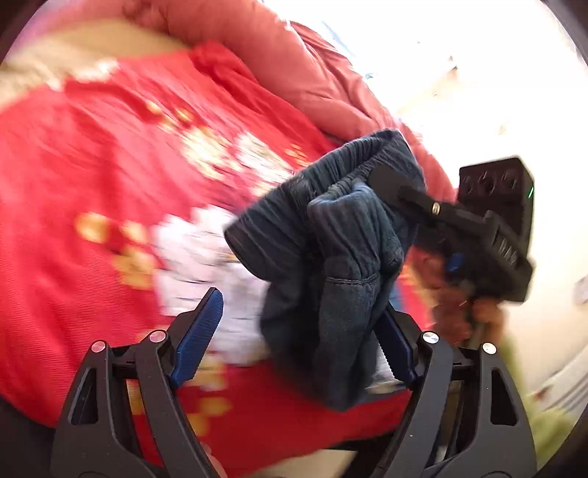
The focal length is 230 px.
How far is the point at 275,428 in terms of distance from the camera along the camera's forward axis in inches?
4.31

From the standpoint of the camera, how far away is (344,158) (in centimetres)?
10.8

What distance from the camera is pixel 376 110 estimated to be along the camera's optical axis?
656 mm

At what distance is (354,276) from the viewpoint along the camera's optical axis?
88mm

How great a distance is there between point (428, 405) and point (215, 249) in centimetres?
16.1

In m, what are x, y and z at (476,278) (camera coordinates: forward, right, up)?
(0.134, 0.146, -0.035)

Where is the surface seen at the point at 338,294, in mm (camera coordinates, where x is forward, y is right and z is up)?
(89, 18, -24)

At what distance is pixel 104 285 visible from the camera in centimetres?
8.3

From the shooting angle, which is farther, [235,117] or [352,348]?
[235,117]

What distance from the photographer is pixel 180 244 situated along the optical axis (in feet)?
0.469

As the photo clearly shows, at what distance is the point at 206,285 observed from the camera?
139 mm

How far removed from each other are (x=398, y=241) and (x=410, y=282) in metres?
0.545

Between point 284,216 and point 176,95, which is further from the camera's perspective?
point 176,95

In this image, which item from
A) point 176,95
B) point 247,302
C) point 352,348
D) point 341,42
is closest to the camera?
point 352,348

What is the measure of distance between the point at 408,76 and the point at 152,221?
13.095 feet

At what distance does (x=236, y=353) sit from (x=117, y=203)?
120mm

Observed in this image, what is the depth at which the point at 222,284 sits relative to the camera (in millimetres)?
149
